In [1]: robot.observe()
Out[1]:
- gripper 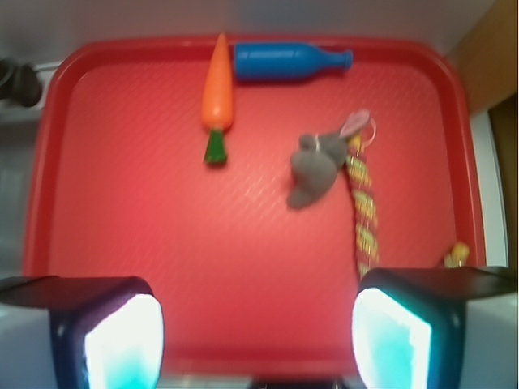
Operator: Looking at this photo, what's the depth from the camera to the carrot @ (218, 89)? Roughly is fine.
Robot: ~0.25 metres.
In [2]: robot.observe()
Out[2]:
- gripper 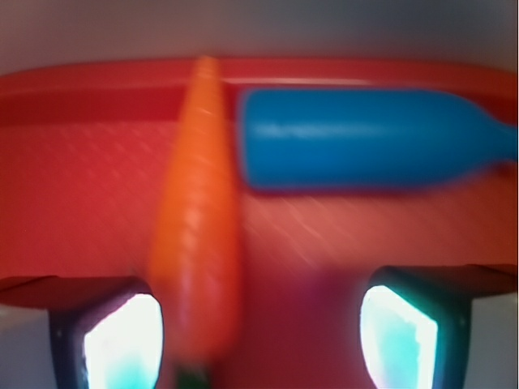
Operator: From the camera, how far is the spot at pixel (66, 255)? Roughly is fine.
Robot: ~0.11 metres.
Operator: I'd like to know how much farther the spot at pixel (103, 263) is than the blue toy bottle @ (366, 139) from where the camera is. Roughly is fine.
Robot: ~0.02 metres.
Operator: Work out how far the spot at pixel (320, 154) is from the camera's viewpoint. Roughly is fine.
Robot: ~0.09 metres.
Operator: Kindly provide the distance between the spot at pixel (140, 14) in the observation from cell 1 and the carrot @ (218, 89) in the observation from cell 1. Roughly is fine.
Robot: ~0.11 metres.
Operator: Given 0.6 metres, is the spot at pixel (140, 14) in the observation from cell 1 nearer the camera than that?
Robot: Yes.
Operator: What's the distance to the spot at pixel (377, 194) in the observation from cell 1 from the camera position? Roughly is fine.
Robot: ~0.25 metres.
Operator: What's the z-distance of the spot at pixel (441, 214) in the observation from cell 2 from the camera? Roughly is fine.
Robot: ~0.11 metres.
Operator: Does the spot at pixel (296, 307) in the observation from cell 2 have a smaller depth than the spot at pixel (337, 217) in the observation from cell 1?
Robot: Yes.
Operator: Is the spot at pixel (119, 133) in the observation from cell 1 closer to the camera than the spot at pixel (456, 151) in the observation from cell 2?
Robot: No.
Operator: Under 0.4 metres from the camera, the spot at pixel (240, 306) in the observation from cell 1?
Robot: Yes.
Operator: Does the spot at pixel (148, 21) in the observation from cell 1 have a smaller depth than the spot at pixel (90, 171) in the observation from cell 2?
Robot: No.
